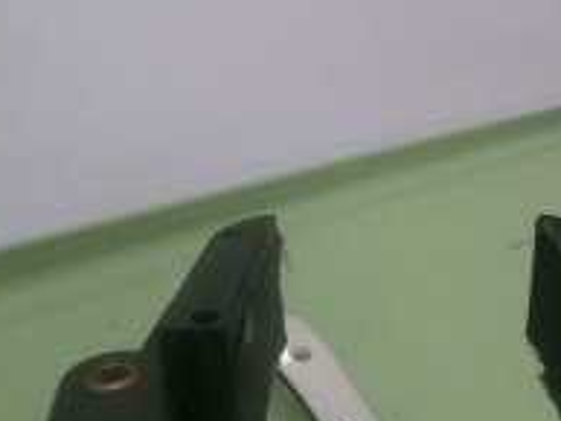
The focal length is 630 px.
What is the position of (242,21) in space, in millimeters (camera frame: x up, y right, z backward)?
(95, -18, -324)

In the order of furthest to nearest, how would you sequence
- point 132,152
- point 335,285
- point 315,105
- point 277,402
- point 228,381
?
point 315,105, point 132,152, point 335,285, point 277,402, point 228,381

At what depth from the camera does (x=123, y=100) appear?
0.830 ft

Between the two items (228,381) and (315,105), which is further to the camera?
(315,105)

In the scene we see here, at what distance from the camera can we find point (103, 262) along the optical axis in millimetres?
187

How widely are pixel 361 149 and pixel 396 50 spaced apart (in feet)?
0.328

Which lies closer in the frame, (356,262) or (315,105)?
(356,262)

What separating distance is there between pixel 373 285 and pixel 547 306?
0.368 ft

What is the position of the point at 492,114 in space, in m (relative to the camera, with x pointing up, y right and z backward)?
(0.048, 0.107, -0.309)

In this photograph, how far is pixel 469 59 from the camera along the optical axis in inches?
13.77

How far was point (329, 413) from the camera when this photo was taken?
152 mm

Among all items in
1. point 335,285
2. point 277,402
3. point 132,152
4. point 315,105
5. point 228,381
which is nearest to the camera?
point 228,381

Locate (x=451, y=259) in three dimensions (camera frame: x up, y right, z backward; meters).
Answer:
(-0.018, 0.061, -0.220)

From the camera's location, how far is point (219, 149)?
0.798 feet

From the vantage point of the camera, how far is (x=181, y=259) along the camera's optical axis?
19.5cm

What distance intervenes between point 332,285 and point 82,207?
0.083m

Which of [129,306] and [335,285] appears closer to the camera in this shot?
[129,306]

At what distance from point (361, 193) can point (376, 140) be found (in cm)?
4.2

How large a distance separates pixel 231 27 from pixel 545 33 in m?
0.220

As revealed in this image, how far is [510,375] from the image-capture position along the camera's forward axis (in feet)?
0.610

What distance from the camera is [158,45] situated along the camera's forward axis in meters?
0.289

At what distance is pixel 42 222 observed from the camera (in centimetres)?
19.9

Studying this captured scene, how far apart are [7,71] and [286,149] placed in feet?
0.359
